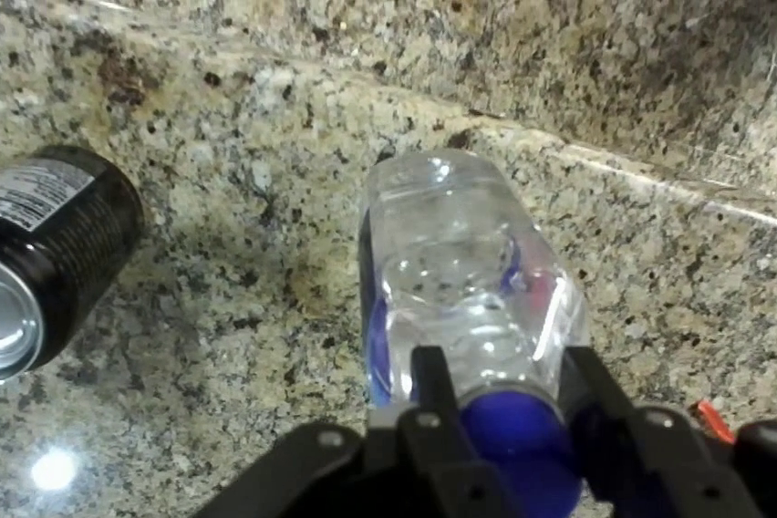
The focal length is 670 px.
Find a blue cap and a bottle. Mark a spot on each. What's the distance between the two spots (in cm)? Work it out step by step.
Blue cap: at (515, 429), depth ≈ 14.6 cm
Bottle: at (471, 293), depth ≈ 18.4 cm
Difference in the image plane ≈ 3.2 cm
Depth difference = 18.4 - 14.6 = 3.8 cm
Distance = √(difference in the image plane² + depth difference²) = √(3.2² + 3.8²) = 5.0 cm
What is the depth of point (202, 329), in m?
0.37
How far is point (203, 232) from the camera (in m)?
0.34
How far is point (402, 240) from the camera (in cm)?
20.6
